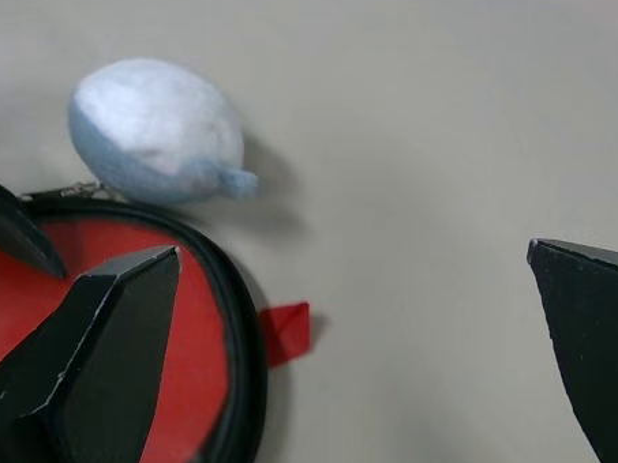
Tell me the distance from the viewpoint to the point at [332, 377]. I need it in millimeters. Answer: Roughly 201 mm
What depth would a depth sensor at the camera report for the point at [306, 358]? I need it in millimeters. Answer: Roughly 203 mm
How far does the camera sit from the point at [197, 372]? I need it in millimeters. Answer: Roughly 192 mm
